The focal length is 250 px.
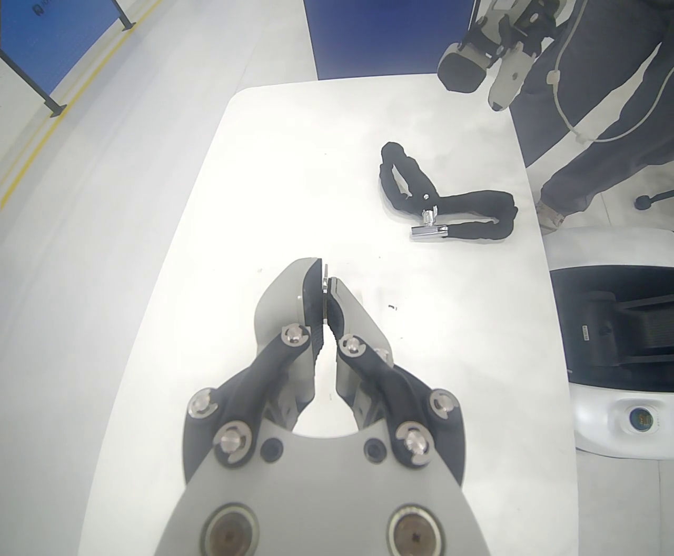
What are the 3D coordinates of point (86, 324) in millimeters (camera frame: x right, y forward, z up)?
(-1219, 1206, -233)

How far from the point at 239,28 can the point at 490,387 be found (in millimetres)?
3170

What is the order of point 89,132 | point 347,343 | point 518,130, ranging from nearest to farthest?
1. point 347,343
2. point 518,130
3. point 89,132

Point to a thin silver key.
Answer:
(325, 286)

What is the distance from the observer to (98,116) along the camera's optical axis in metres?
1.939

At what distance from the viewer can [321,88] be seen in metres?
0.553

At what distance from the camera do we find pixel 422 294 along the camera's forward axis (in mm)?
349

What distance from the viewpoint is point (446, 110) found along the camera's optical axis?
0.474m

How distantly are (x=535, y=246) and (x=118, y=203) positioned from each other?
1994 mm

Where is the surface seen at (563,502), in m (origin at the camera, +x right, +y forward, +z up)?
(0.255, 0.238, -0.242)

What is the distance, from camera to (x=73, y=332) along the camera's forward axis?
119.8cm

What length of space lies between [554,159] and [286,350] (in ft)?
5.623

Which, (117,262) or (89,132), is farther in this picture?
(89,132)

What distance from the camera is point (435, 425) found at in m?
0.070

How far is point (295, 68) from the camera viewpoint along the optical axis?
1.725 m

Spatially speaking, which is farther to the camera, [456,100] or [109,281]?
[109,281]

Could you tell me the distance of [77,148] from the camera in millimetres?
1813

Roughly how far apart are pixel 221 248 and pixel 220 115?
168.8cm
